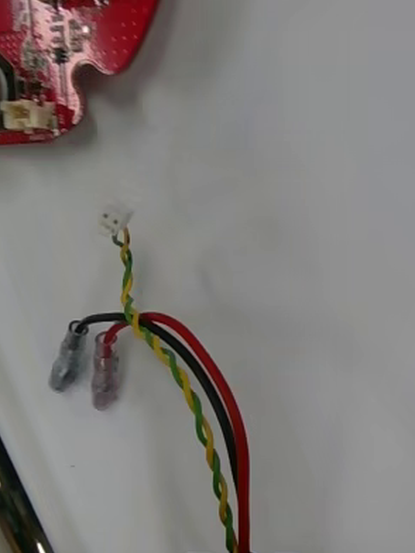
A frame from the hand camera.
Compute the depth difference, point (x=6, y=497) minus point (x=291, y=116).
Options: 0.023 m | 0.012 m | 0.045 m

0.023 m

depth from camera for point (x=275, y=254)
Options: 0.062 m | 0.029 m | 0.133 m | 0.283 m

0.133 m

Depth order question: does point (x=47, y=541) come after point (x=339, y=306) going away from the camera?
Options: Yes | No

Yes

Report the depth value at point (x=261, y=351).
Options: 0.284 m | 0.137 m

0.137 m

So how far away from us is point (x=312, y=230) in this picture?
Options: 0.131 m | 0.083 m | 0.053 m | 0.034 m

0.131 m

